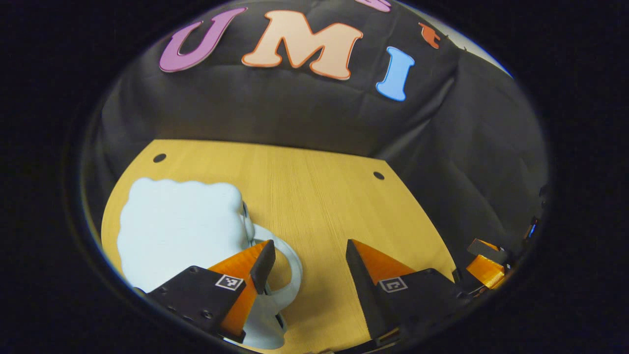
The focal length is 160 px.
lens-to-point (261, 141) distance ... 0.54 m
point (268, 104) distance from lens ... 0.43 m
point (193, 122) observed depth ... 0.40 m
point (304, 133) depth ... 0.56 m
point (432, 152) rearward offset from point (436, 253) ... 0.30 m
